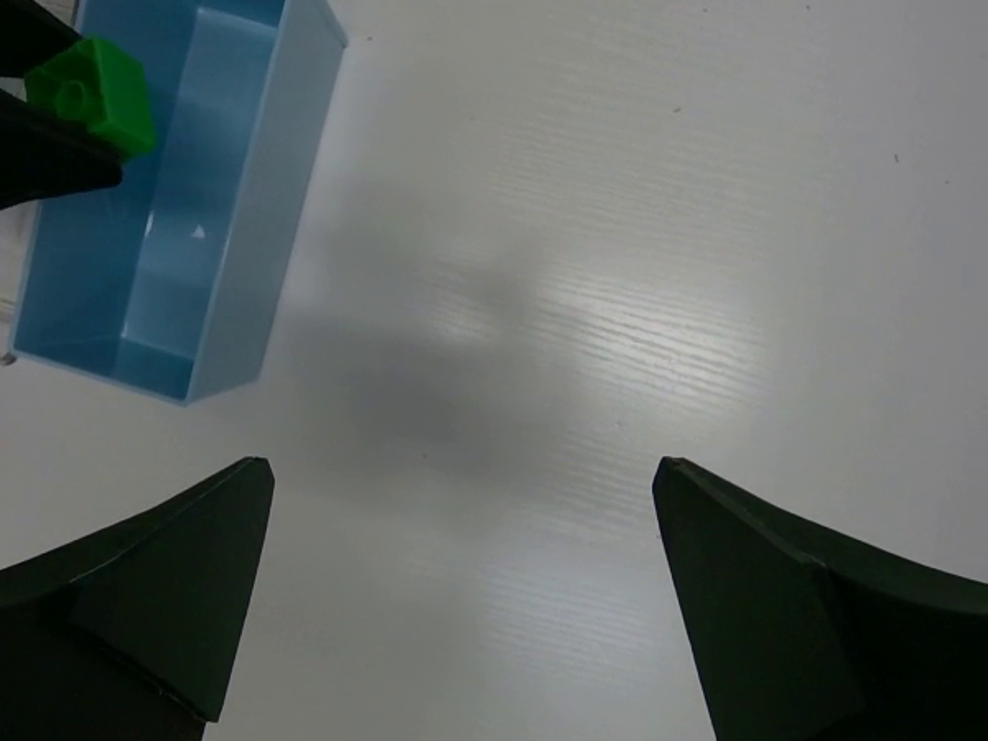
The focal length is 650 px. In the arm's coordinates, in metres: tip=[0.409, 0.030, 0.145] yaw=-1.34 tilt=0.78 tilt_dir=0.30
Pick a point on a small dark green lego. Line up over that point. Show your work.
Small dark green lego: pixel (93, 84)
Where the gripper would land: (486, 396)
Error right in the image ≈ -0.117 m
Error up in the image ≈ 0.108 m
Image right, in the arm's axes = (cos(yaw), sin(yaw)) = (cos(-1.34), sin(-1.34)) = (0.229, -0.973)
Image up, in the arm's axes = (-sin(yaw), cos(yaw)) = (0.973, 0.229)
Move = error right × image right + error up × image up = -0.117 × (0.229, -0.973) + 0.108 × (0.973, 0.229) = (0.078, 0.139) m
Target = tip + move = (0.409, 0.030) + (0.078, 0.139) = (0.487, 0.169) m
Distance to move = √(0.078² + 0.139²) = 0.159 m
Lined up before the move (within 0.02 m)? 0.159 ≥ 0.02, so no
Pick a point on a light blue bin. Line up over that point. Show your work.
Light blue bin: pixel (155, 274)
Where the gripper would land: (486, 396)
Error right in the image ≈ -0.156 m
Error up in the image ≈ 0.058 m
Image right, in the arm's axes = (cos(yaw), sin(yaw)) = (cos(-1.34), sin(-1.34)) = (0.229, -0.973)
Image up, in the arm's axes = (-sin(yaw), cos(yaw)) = (0.973, 0.229)
Move = error right × image right + error up × image up = -0.156 × (0.229, -0.973) + 0.058 × (0.973, 0.229) = (0.021, 0.165) m
Target = tip + move = (0.409, 0.030) + (0.021, 0.165) = (0.430, 0.195) m
Distance to move = √(0.021² + 0.165²) = 0.166 m
Lined up before the move (within 0.02 m)? 0.166 ≥ 0.02, so no
